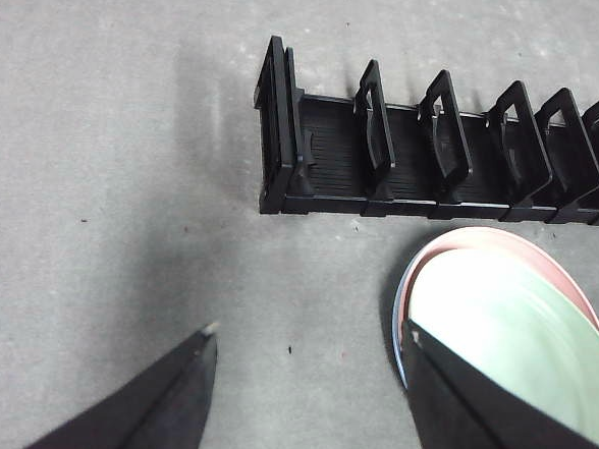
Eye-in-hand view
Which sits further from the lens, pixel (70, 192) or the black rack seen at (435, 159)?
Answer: black rack seen at (435, 159)
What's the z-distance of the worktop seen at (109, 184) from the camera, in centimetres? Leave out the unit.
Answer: 36.4
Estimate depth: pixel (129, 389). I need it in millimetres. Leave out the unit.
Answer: 89
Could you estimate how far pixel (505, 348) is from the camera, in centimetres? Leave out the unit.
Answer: 39.7
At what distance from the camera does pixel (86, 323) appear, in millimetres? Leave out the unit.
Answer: 322
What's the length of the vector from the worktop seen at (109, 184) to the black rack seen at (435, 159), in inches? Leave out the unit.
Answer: 11.2
